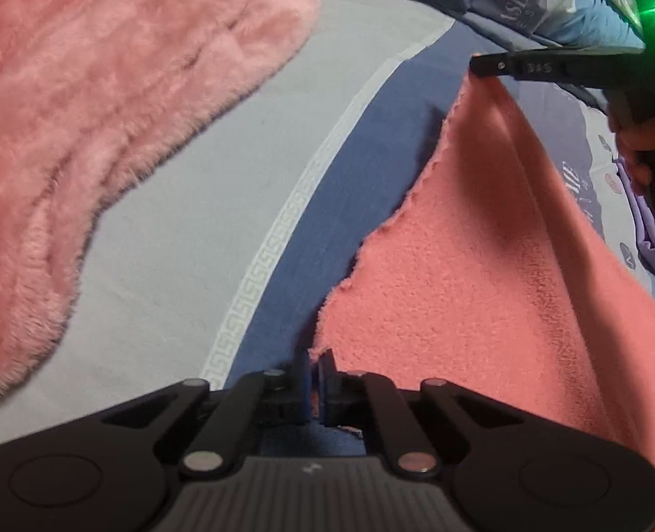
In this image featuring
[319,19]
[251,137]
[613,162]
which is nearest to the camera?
[251,137]

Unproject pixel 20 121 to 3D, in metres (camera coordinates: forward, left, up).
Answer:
(0.148, 0.182, 0.087)

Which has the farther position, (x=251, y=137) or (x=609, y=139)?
(x=609, y=139)

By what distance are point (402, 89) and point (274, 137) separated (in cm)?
16.0

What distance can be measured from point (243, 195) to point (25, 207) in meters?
0.133

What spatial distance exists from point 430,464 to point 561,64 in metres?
0.212

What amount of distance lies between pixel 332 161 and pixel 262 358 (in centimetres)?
14.6

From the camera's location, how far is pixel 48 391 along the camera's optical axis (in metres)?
0.141

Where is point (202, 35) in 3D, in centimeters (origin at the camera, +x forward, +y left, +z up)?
(23.2, 9.6, 17.9)

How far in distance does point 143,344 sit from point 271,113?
18.7 centimetres

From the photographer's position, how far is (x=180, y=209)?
0.208 m

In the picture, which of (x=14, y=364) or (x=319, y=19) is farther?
(x=319, y=19)

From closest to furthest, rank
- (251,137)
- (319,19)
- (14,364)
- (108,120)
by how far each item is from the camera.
1. (14,364)
2. (108,120)
3. (251,137)
4. (319,19)

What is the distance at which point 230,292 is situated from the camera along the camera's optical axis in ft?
0.651

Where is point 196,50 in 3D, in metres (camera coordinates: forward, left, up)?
(0.223, 0.095, 0.158)

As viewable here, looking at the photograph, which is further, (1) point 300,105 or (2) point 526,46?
(2) point 526,46

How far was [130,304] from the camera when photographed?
179mm

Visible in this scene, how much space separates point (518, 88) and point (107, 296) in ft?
1.847

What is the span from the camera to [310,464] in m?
0.061

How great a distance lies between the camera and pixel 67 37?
0.188m

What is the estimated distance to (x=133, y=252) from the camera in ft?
0.621

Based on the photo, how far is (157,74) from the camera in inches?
7.85

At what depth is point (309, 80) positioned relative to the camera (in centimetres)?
28.9
